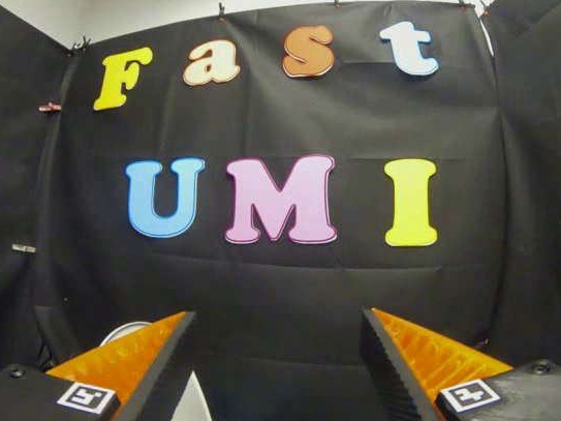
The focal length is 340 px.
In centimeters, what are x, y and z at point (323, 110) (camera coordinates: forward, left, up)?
(105.8, -14.3, 37.5)

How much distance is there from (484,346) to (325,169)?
872mm

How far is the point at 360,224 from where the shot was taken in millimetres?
979

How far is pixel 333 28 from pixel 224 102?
0.545m

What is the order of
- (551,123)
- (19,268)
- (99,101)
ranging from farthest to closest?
(99,101) → (19,268) → (551,123)

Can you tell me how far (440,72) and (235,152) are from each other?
794 mm

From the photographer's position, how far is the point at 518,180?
2.868ft

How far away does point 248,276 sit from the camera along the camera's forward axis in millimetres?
1017

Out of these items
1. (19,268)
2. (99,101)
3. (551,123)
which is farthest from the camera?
(99,101)

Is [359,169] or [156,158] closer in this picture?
[359,169]

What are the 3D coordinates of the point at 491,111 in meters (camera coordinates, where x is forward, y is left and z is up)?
(0.953, -0.727, 0.372)

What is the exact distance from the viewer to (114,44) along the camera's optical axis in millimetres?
1296

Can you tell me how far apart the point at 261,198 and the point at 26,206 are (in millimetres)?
1014

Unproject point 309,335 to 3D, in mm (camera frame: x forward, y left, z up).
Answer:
(964, -86, -438)

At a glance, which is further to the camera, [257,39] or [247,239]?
[257,39]

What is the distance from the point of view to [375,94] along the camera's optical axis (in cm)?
103.7

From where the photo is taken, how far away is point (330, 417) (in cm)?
92.5

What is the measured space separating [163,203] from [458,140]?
1.005 metres

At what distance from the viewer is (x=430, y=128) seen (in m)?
0.985

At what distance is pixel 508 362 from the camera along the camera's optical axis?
30.38 inches

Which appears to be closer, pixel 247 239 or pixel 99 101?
pixel 247 239

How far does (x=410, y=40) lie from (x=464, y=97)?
325 mm

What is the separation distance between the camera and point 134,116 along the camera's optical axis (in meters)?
1.187
